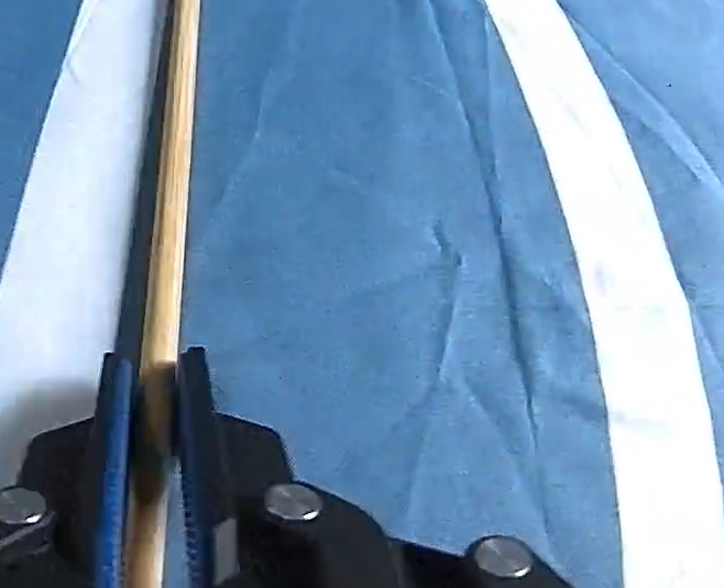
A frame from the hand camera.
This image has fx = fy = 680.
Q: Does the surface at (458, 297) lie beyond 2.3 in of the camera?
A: yes
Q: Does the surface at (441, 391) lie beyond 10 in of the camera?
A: no
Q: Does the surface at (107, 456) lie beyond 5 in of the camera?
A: no
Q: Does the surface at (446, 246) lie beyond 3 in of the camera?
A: yes
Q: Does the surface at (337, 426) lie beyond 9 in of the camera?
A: no
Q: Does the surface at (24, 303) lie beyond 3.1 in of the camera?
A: yes
